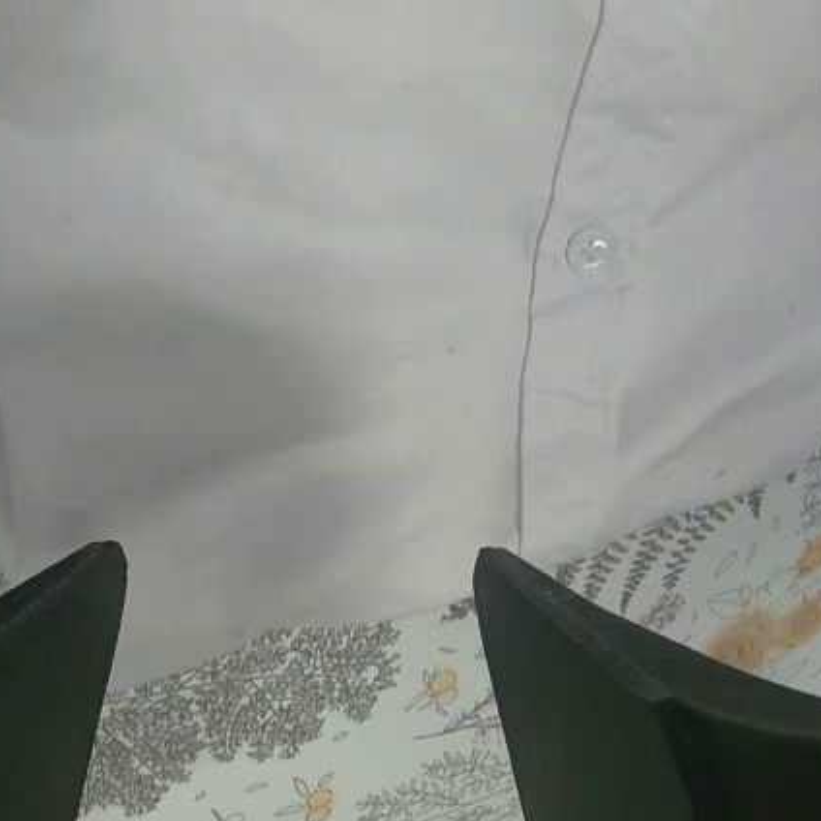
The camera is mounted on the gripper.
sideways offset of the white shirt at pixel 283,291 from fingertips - left: 0.4 cm
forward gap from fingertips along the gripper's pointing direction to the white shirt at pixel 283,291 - 7.1 cm
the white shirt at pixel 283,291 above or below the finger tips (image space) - above
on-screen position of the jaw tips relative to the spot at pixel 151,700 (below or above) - above
